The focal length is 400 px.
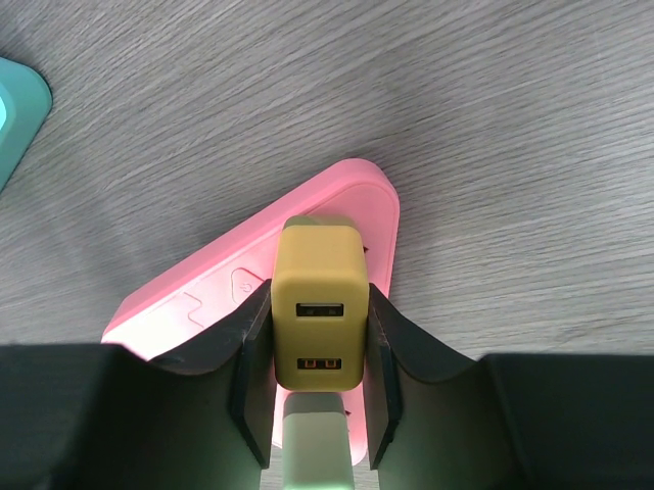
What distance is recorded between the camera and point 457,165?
0.164 metres

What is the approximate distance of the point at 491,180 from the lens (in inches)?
6.35

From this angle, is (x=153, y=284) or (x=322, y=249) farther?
(x=153, y=284)

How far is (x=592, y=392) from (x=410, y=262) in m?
0.157

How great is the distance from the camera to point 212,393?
0.060m

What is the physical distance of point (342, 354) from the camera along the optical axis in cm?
12.1

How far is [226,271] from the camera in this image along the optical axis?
15.1cm

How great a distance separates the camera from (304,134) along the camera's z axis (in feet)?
0.604

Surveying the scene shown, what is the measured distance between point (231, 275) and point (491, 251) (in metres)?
0.109

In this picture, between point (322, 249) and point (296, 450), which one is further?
point (296, 450)

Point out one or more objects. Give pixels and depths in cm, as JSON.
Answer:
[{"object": "pale green plug", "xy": [316, 444], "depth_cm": 14.9}, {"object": "yellow USB plug", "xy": [320, 310], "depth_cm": 11.4}]

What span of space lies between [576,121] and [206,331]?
144mm

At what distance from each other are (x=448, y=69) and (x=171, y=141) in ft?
0.474

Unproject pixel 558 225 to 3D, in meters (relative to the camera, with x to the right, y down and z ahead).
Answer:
(0.091, -0.008, 0.158)

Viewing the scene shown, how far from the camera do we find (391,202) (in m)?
0.143

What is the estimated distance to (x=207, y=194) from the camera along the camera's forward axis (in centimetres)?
21.7

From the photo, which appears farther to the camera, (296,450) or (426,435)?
(296,450)

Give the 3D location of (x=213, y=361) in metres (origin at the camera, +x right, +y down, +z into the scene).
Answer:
(-0.021, 0.022, 0.073)
